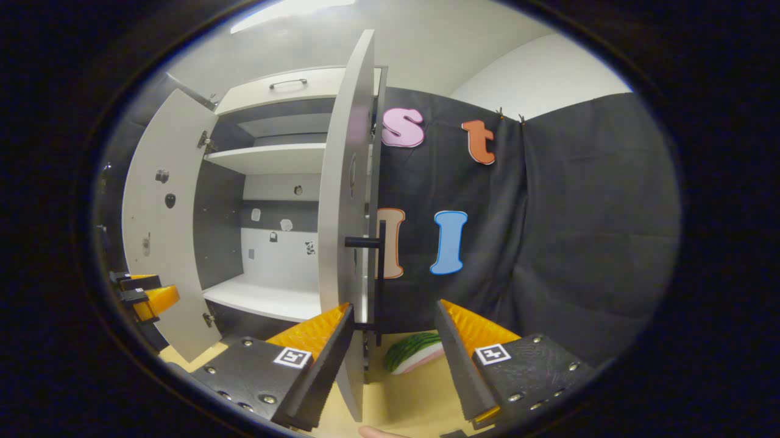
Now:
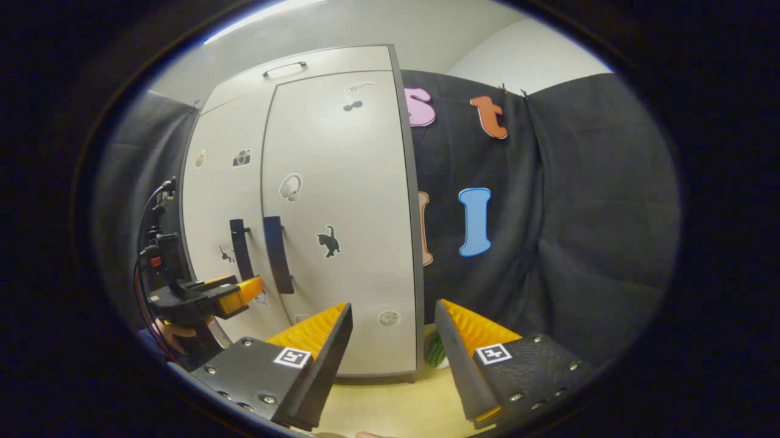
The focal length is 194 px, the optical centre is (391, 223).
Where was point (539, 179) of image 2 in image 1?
[522, 205]
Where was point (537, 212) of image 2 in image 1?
[515, 238]
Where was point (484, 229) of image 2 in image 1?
[458, 250]
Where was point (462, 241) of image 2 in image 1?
[434, 259]
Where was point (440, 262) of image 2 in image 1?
[409, 277]
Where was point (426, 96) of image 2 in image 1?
[419, 117]
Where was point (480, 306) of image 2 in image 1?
hidden
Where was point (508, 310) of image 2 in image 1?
hidden
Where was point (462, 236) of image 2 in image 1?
[434, 255]
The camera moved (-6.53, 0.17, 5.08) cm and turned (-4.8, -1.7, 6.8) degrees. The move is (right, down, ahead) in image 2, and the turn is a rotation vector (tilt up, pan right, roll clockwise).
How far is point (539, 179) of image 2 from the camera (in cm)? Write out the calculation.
Same point in image 1: (522, 205)
Lens distortion: too large to triangulate
Depth by eye ~ 69.5 cm
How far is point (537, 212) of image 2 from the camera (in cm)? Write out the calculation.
Same point in image 1: (515, 238)
Lens distortion: too large to triangulate
Depth by eye ~ 70.7 cm
